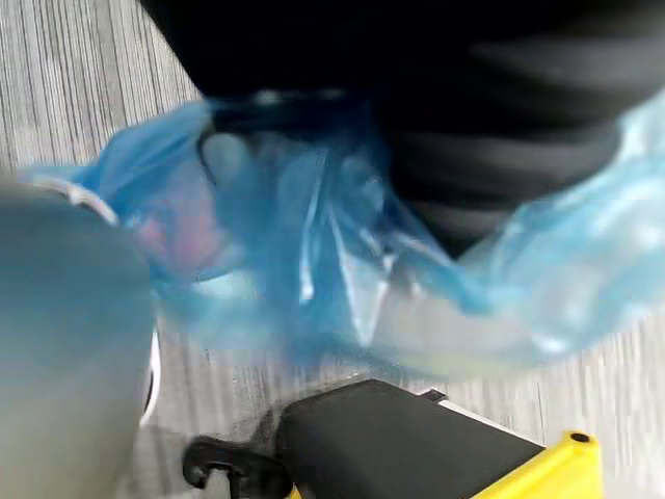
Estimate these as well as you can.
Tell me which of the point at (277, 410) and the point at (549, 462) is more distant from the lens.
point at (277, 410)
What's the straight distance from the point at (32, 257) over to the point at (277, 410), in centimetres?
53.1
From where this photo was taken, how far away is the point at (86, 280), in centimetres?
16.1
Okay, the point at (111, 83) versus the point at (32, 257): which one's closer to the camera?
point at (32, 257)
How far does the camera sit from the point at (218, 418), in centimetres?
54.3
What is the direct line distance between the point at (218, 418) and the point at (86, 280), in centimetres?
47.3
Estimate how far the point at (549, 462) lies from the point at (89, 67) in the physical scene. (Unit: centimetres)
77.7
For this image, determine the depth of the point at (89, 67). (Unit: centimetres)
46.4
